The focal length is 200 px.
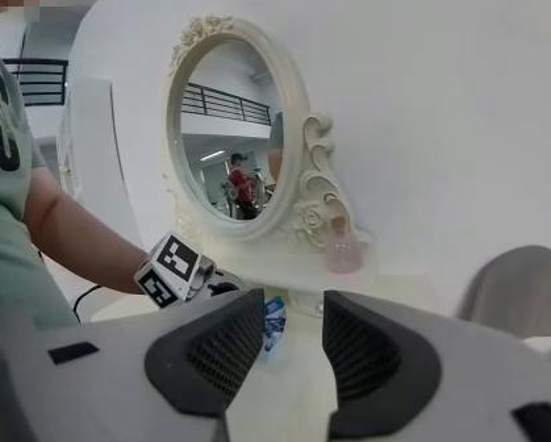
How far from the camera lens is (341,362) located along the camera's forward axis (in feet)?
0.30

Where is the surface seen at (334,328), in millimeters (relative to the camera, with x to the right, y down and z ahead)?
(31, 59, 100)

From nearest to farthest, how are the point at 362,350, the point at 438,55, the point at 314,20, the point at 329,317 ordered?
the point at 362,350 → the point at 329,317 → the point at 438,55 → the point at 314,20

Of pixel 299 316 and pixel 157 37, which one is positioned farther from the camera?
pixel 157 37

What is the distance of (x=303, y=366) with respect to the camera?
0.30 metres

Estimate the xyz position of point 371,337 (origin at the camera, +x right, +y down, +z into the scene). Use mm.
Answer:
(38, 48, 71)

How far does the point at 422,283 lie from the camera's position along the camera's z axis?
407 millimetres

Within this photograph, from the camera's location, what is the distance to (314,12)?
0.31 meters

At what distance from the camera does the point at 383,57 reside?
0.945 feet

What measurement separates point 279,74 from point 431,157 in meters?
0.38

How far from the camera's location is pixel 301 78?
37.9 centimetres

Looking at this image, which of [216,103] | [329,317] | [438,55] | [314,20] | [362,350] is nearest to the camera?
[362,350]

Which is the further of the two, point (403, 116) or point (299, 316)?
point (299, 316)

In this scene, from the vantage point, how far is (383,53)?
285 mm

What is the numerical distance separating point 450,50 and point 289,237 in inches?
22.31

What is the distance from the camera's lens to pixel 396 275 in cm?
44.1

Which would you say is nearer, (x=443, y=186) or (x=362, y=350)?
(x=362, y=350)

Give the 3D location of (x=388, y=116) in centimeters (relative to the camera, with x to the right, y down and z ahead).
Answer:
(22.7, -20.7, 32.8)

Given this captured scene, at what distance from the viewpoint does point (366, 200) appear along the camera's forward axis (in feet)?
1.36

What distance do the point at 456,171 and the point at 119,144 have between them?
1.52 metres

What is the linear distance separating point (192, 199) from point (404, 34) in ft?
2.51

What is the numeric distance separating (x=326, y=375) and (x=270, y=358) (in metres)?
0.11

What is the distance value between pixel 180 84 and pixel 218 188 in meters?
0.40
